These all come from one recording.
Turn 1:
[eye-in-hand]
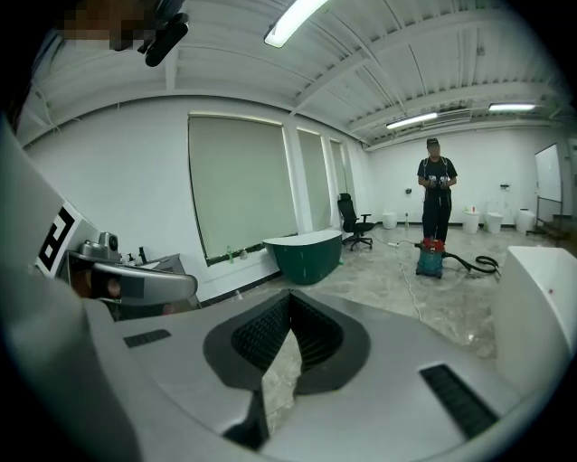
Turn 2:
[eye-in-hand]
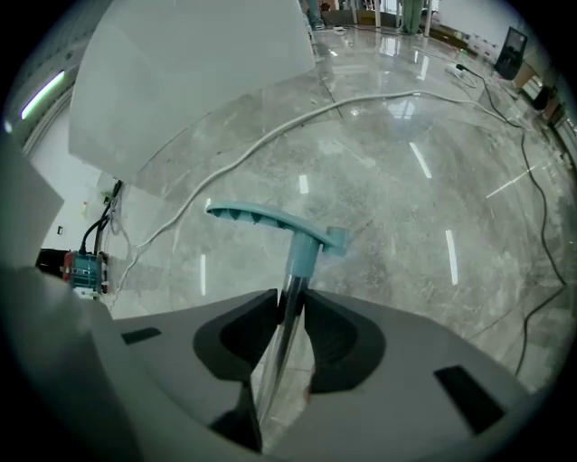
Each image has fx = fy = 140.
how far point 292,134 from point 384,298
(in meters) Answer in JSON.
{"value_m": 0.3}
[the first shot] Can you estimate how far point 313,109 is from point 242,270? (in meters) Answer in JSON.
{"value_m": 3.2}
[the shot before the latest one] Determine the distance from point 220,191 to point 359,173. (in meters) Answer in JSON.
{"value_m": 3.6}
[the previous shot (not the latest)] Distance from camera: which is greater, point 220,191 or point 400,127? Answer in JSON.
{"value": "point 400,127"}
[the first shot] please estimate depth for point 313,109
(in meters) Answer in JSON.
{"value_m": 2.1}
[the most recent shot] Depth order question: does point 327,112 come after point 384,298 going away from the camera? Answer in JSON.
{"value": true}
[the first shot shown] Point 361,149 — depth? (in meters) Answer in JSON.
{"value_m": 3.6}
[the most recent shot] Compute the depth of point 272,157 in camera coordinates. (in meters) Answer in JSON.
{"value_m": 0.2}
